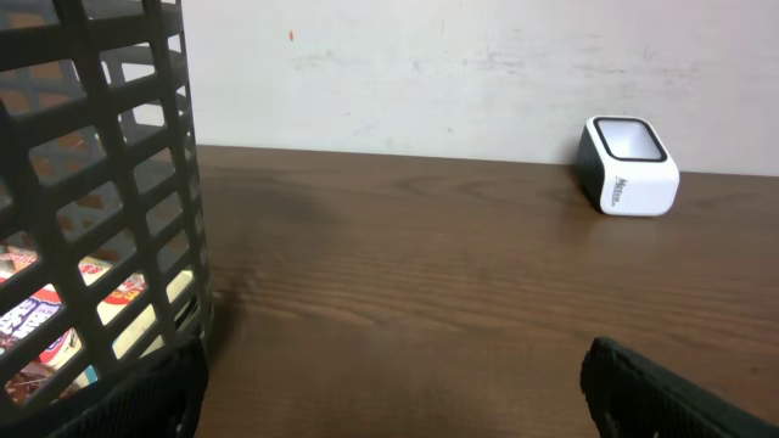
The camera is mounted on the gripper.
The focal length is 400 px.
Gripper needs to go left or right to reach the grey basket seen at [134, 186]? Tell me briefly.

Left, I think.

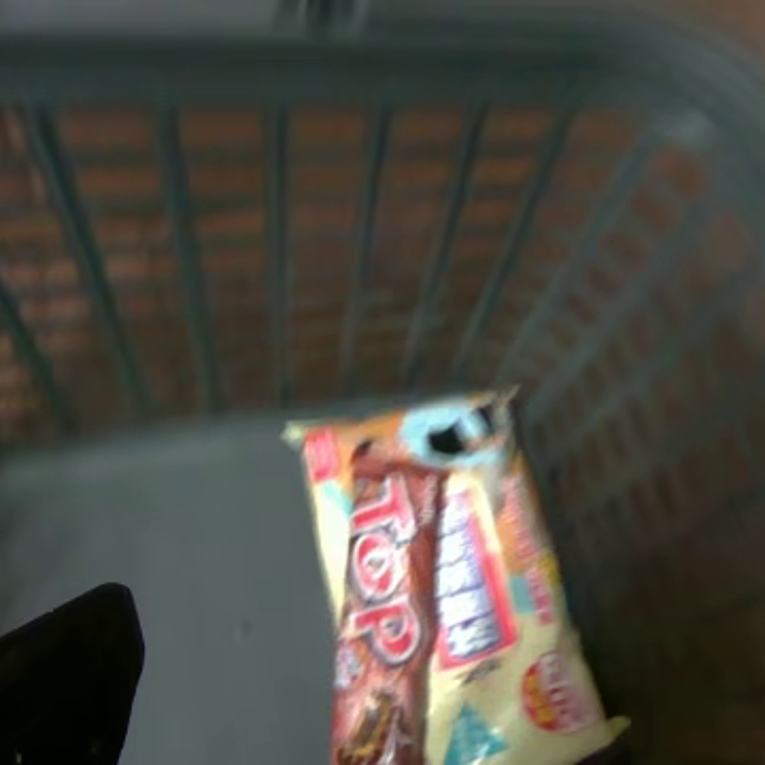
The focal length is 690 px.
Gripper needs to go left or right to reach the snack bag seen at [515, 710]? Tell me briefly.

Right, I think.

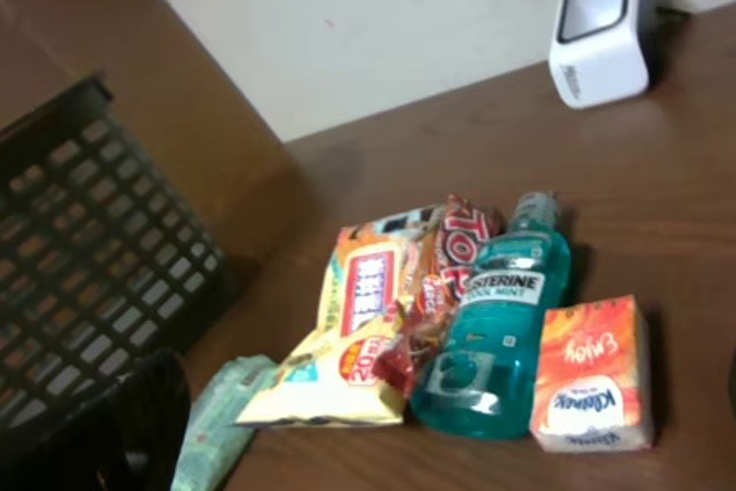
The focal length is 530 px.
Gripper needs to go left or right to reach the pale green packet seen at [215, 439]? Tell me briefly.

Left, I think.

